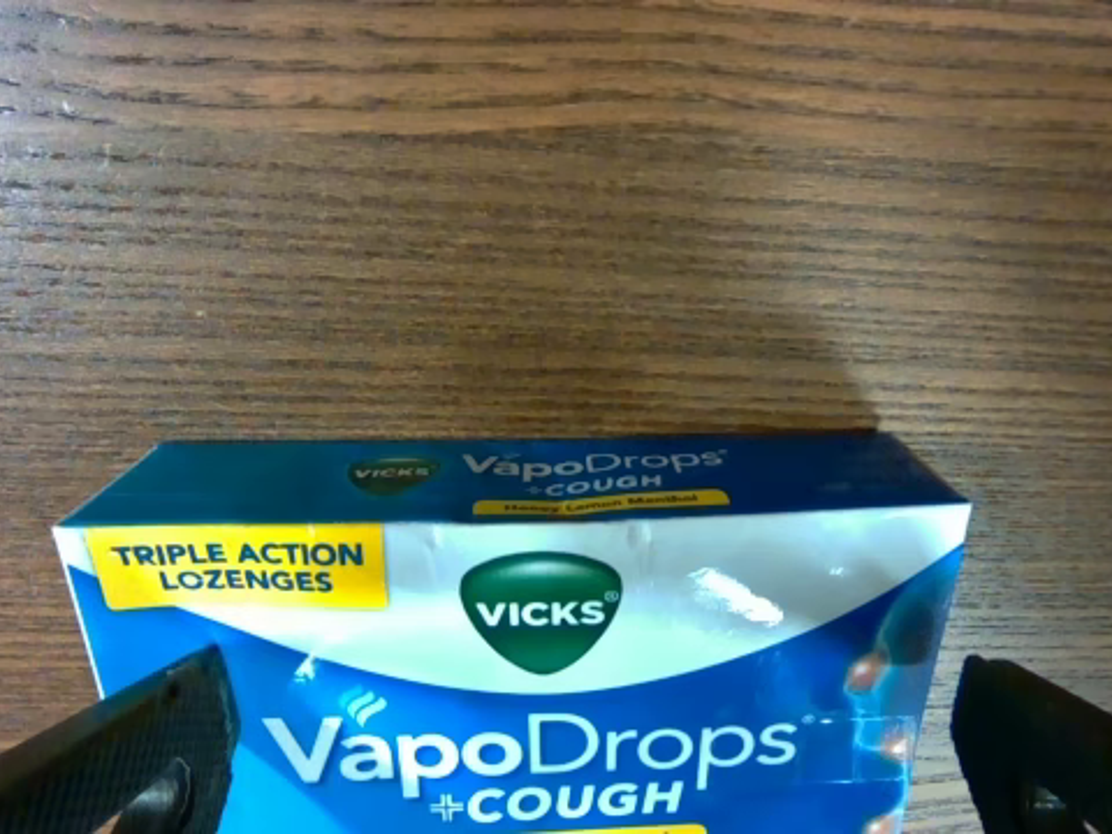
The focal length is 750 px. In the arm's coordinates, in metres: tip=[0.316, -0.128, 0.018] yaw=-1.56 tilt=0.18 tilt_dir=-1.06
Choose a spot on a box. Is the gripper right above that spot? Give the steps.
Box: at (561, 635)
Where the gripper would land: (610, 680)
Offset right in the picture ~ -0.006 m
Offset up in the picture ~ 0.007 m
Picture right, in the arm's axes = (cos(yaw), sin(yaw)) = (cos(-1.56), sin(-1.56)) = (0.011, -1.000)
Picture up, in the arm's axes = (-sin(yaw), cos(yaw)) = (1.000, 0.011)
Move = offset right * picture right + offset up * picture up = -0.006 * (0.011, -1.000) + 0.007 * (1.000, 0.011) = (0.007, 0.006) m
Goal = tip + move = (0.316, -0.128) + (0.007, 0.006) = (0.323, -0.122) m
Distance to move = sqrt(0.007**2 + 0.006**2) = 0.009 m
Lined up (within 0.02 m)? 0.009 < 0.02, so yes
